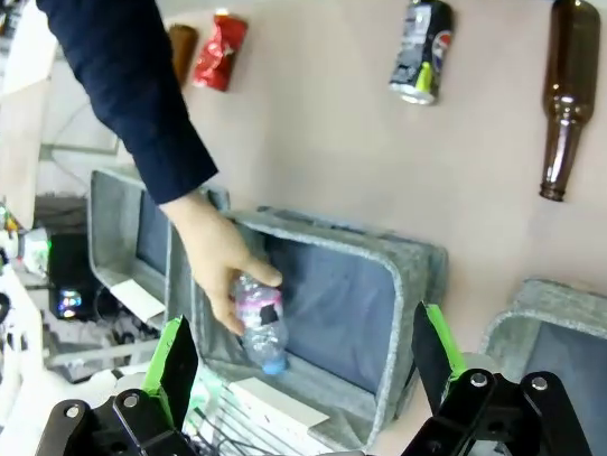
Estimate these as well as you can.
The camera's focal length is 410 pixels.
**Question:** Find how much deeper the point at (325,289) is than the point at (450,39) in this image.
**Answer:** 105 millimetres.

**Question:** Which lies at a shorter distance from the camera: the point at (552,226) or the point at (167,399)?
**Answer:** The point at (167,399).

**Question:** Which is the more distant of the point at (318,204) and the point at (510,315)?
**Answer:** The point at (318,204).

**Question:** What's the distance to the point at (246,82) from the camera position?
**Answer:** 599 millimetres.

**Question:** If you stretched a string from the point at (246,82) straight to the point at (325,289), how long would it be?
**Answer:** 334 millimetres.

